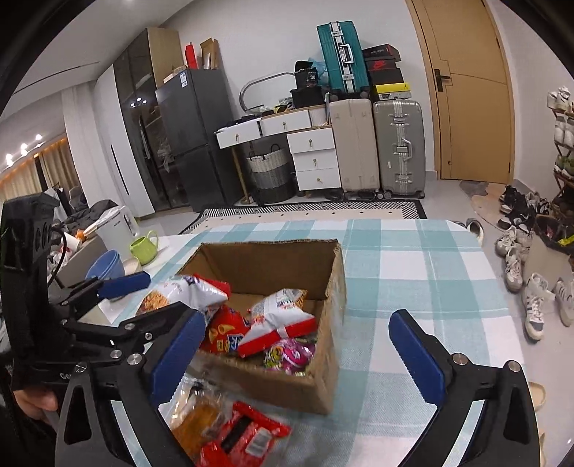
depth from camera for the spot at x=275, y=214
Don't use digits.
six feet
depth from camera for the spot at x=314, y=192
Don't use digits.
six feet
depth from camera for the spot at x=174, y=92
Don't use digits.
five feet
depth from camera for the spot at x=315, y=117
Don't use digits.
five feet
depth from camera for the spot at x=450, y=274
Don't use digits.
one foot
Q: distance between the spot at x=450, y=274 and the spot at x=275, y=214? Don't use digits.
five feet
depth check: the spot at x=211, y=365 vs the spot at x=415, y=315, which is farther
the spot at x=415, y=315
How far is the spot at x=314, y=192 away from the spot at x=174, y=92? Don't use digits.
five feet
